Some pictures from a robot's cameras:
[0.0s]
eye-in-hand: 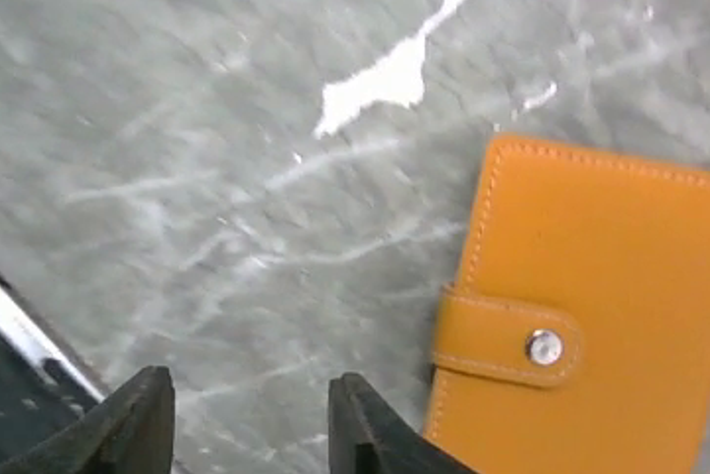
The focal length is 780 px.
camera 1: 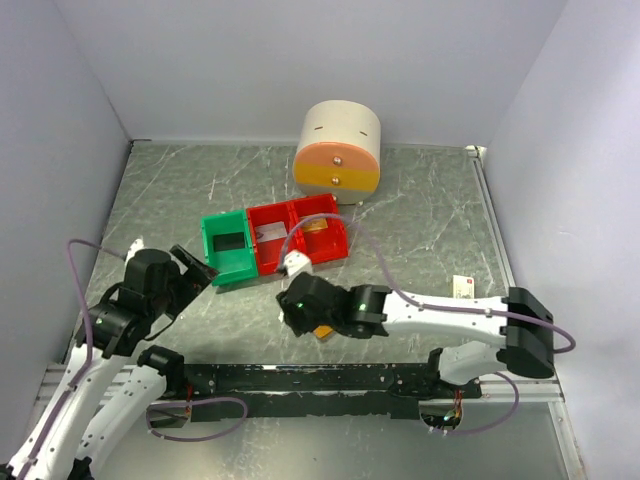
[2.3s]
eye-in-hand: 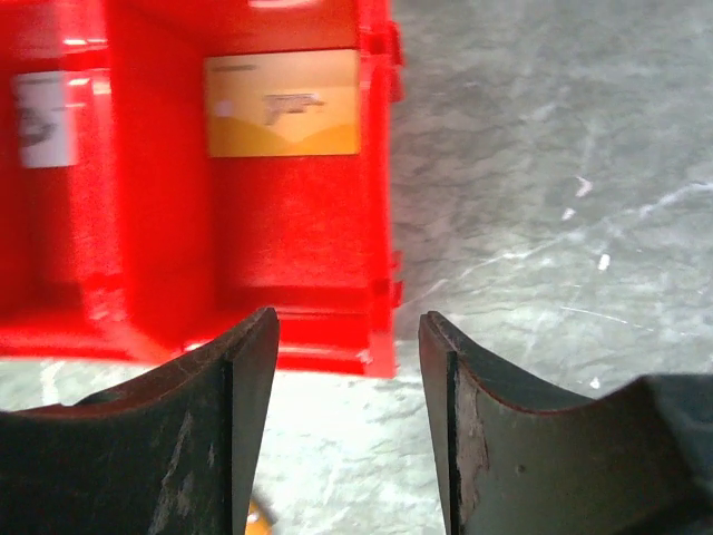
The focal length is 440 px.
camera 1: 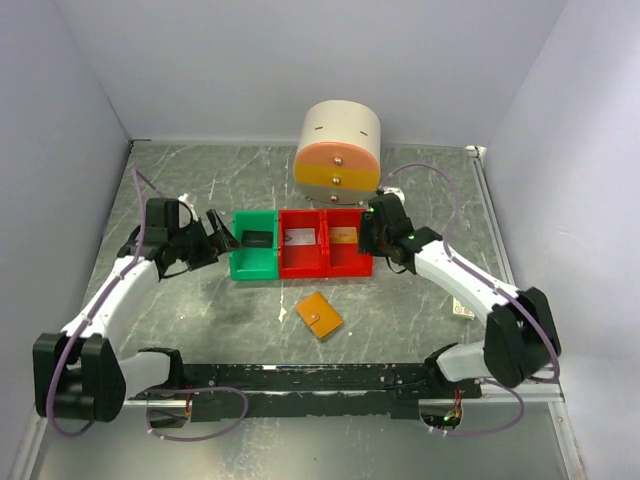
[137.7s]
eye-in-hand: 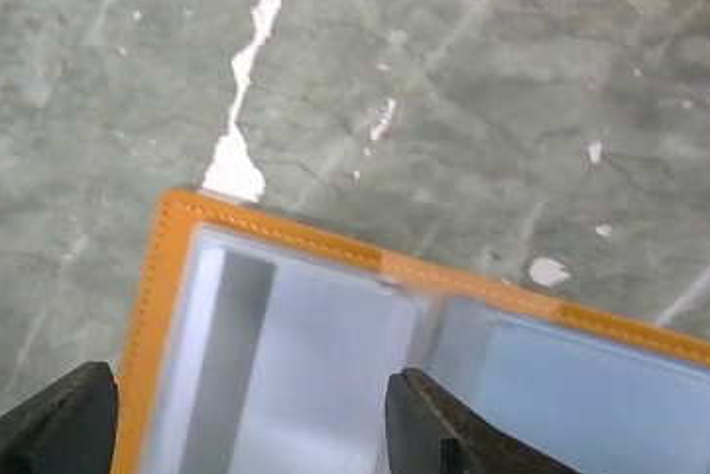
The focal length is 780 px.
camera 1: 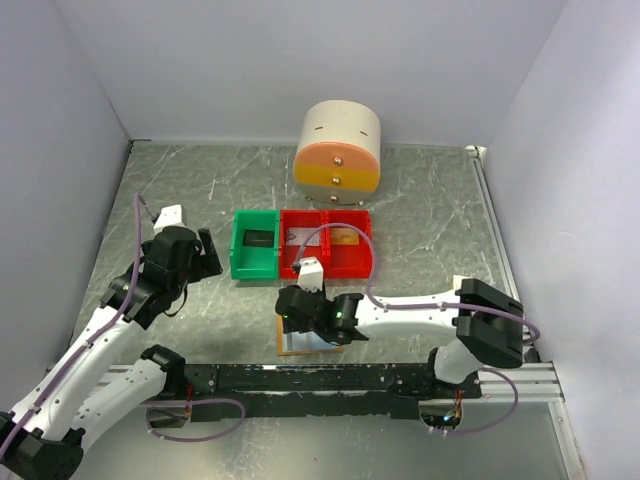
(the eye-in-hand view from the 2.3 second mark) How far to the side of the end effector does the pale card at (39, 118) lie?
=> Left 191 mm.
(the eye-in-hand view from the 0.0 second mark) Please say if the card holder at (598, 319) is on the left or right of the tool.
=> Right.
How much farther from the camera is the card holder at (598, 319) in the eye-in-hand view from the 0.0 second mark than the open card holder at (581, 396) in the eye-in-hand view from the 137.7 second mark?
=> 30 mm.
